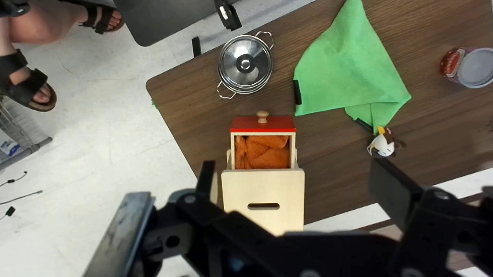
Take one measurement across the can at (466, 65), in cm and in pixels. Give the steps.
Physical size ≈ 6.5 cm
Endpoints: (466, 47), (466, 87)
Size in the image = 87 − 47 = 40 px
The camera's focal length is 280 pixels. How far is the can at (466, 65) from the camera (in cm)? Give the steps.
Depth = focal length × physical size ÷ size in the image = 280 × 6.5 ÷ 40 = 45.5 cm
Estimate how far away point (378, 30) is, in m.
0.498
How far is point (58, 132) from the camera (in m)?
1.488
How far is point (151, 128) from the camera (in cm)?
145.0
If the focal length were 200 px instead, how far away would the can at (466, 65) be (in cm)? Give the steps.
Depth = focal length × physical size ÷ size in the image = 200 × 6.5 ÷ 40 = 32.5 cm
